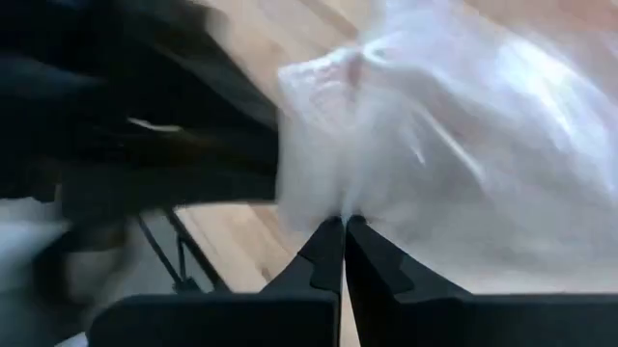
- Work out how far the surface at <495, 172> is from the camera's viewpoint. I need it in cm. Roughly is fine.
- 17 cm.
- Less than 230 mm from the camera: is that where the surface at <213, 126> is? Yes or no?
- Yes.
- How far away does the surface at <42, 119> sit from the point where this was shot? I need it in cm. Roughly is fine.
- 8 cm.
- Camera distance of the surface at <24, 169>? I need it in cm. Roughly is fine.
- 9 cm.
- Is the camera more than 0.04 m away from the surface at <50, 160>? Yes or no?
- Yes.
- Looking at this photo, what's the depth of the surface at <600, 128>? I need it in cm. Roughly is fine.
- 15 cm.
